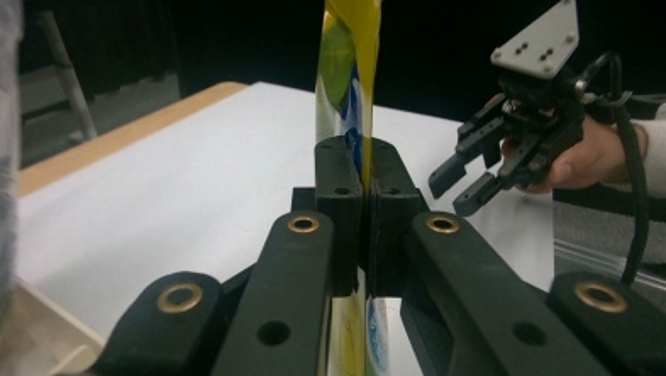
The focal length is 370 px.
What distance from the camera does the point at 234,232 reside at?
1.162 ft

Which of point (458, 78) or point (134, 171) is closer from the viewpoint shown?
point (134, 171)

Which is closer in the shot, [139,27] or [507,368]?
[507,368]

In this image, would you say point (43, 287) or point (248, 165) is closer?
point (43, 287)

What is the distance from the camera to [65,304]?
279 millimetres

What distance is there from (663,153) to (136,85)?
2.758m

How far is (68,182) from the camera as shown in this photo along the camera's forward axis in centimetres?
41.6

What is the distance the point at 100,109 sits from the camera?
7.063 feet

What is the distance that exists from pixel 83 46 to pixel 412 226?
2.575 metres

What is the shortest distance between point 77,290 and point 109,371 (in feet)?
1.001

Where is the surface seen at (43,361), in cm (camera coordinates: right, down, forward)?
(-18.8, 11.2, 23.5)

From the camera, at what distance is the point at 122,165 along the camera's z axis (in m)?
0.449

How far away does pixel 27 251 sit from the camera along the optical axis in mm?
323

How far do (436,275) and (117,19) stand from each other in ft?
8.776

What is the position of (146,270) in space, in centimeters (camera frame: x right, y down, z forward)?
(-15.9, 7.0, 31.1)

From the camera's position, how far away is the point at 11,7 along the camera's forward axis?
0.181 meters

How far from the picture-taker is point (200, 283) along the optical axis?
62 millimetres
